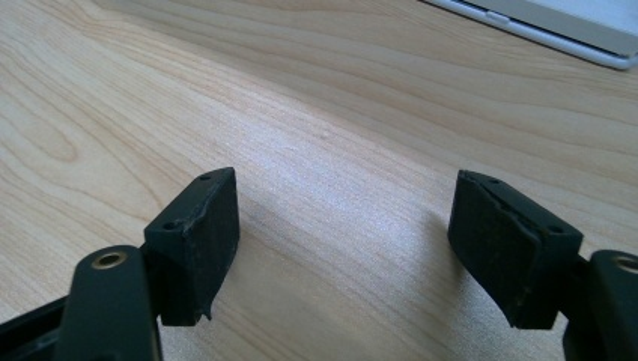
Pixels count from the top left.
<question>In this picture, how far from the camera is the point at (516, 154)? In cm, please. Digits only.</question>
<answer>12.0</answer>
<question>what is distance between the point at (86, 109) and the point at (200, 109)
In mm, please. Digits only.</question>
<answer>46</answer>
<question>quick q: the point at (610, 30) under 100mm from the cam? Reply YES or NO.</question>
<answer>NO</answer>
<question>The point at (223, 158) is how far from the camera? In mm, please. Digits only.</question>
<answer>118</answer>
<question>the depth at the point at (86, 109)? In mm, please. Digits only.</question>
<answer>129</answer>
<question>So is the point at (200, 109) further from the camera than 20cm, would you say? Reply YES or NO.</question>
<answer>NO</answer>
